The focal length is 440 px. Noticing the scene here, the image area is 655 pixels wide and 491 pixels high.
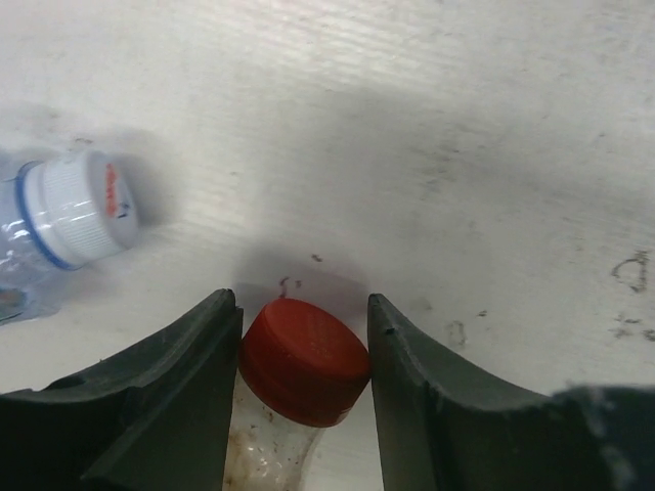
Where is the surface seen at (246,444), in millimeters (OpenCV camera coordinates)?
(-25, 60, 132)

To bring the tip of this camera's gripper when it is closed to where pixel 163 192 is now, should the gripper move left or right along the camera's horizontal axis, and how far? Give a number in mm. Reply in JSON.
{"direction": "left", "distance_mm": 47}

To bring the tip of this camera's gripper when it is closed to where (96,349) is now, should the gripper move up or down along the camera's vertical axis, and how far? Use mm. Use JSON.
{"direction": "down", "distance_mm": 22}

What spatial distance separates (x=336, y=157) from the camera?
14.1 cm

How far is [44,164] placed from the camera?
0.120m

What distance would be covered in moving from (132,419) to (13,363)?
150 mm

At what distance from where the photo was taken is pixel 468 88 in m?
0.132

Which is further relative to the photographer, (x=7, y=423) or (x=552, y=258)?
(x=552, y=258)

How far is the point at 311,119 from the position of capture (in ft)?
0.453

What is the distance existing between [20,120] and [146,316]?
79mm

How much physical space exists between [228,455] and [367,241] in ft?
0.262

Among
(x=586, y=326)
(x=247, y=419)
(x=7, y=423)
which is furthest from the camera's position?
(x=586, y=326)

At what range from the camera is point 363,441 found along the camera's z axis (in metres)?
0.172

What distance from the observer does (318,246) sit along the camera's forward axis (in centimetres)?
15.0

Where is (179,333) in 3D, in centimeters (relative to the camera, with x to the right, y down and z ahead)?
(-3.4, 2.0, 10.1)

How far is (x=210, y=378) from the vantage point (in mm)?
104

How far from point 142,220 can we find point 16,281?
0.042m

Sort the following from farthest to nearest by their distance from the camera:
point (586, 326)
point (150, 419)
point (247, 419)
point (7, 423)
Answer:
point (586, 326), point (247, 419), point (150, 419), point (7, 423)

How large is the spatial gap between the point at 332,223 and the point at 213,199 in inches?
1.59

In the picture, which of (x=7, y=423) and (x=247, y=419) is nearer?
(x=7, y=423)

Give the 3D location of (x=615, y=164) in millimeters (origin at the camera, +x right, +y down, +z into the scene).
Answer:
(88, -25, 136)

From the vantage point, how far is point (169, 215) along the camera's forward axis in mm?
150

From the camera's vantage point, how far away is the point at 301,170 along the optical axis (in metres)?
0.143

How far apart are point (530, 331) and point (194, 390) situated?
0.116m

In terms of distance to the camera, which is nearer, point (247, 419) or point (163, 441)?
point (163, 441)

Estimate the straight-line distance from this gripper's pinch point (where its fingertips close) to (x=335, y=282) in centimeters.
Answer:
1.3

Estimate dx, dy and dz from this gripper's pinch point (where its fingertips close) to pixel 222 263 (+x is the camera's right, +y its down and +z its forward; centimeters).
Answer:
(-2.8, -1.2, 0.5)
